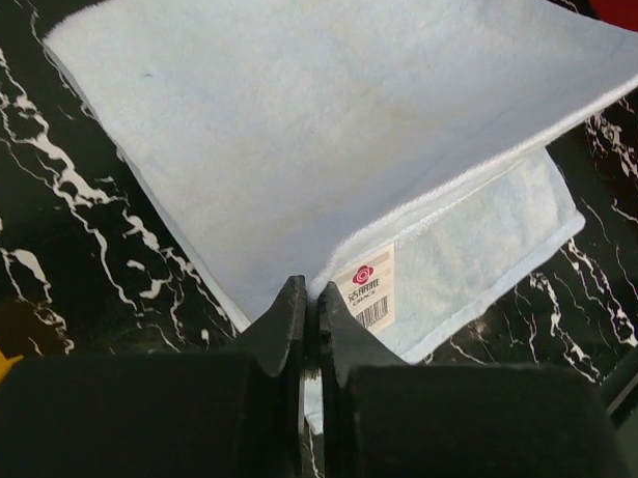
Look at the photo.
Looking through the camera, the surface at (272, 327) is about 9.7 cm away.
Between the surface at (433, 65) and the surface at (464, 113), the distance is 5.2 cm.
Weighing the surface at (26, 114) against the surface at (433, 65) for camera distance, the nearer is the surface at (26, 114).
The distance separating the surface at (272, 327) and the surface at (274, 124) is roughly 23.7 cm.
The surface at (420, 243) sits 33.0 cm from the camera.
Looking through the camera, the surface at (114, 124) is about 28.5 cm away.
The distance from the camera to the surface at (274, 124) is 30.6 cm.
